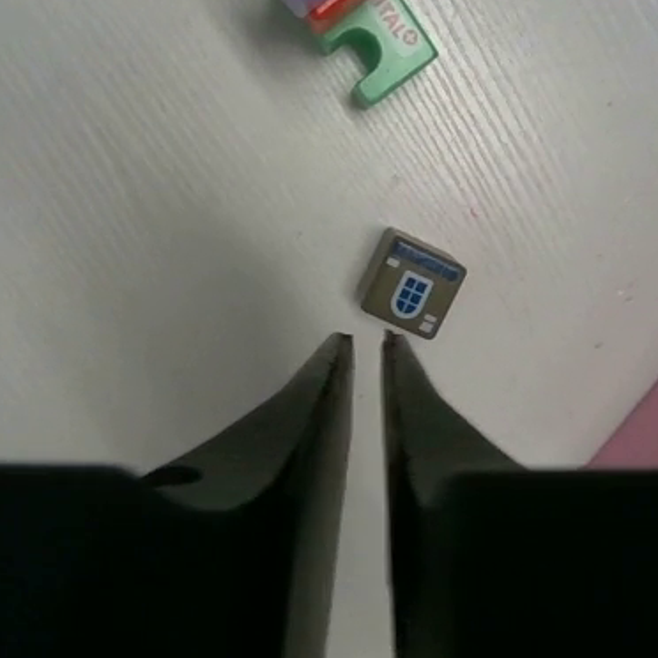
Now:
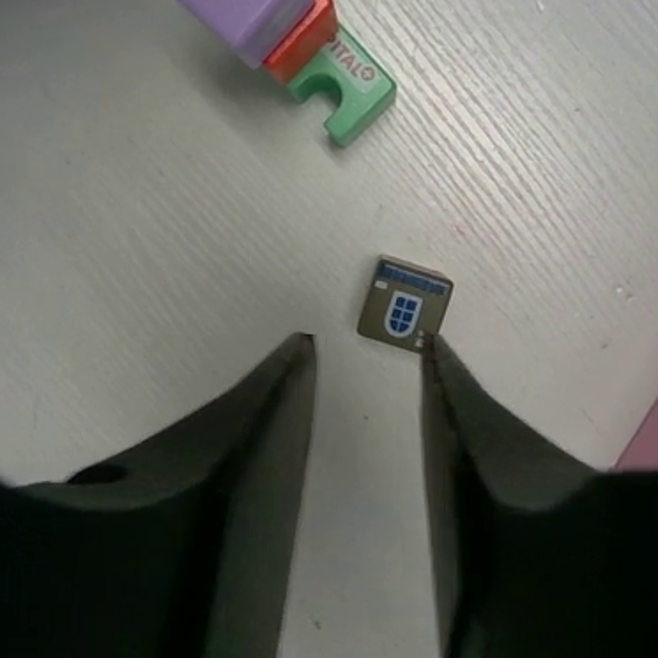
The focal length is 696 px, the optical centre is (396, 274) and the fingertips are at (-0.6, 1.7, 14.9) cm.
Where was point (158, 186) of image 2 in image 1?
[158, 122]
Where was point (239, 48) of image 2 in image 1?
out of view
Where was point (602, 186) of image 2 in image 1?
[619, 185]
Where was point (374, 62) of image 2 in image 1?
[418, 26]
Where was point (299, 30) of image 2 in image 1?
out of view
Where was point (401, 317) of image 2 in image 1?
[409, 299]
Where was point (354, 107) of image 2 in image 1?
[391, 70]
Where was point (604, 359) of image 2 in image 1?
[595, 359]
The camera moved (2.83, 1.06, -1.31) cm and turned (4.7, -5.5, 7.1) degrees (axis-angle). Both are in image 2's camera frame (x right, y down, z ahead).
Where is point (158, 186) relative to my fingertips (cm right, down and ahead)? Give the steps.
Same point in image 1: (158, 122)
Lens distortion: small
Corrected for the turn = (158, 122) rotated by (-4.7, 5.5, -7.1) degrees = (220, 209)
Shift in x = 220 - 158 = 62 px
Pixels from centre = 220 - 396 = -176 px
Depth = (focal length * move right - pixels from centre * move ahead) / shift = (696 * 2.83 - (-176) * (-1.31)) / 62 = (1969.68 - 230.56) / 62 = 1739.12 / 62 = 28.1 cm
Right of the camera = (x - centre x) * depth / focal length = (158 - 396) * 28.1 / 696 = -9.6 cm
Down from the camera = (y - centre y) * depth / focal length = (186 - 274) * 28.1 / 696 = -3.6 cm
From the fingertips = (right, down, depth) - fingertips = (-9.6, -3.6, 28.1) - (-0.6, 1.7, 14.9) = (-9.0, -5.3, 13.2) cm
If I closed now, would that point be between the fingertips? no
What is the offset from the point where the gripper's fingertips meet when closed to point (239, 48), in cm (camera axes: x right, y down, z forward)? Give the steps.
Same point in image 1: out of view, so can't triangulate
Depth ~ 19.0 cm
Right of the camera = (x - centre x) * depth / focal length = (239 - 396) * 19.0 / 696 = -4.3 cm
Down from the camera = (y - centre y) * depth / focal length = (48 - 274) * 19.0 / 696 = -6.2 cm
From the fingertips = (right, down, depth) - fingertips = (-4.3, -6.2, 19.0) - (-0.6, 1.7, 14.9) = (-3.7, -7.9, 4.1) cm
If I closed now, would that point be between the fingertips? no
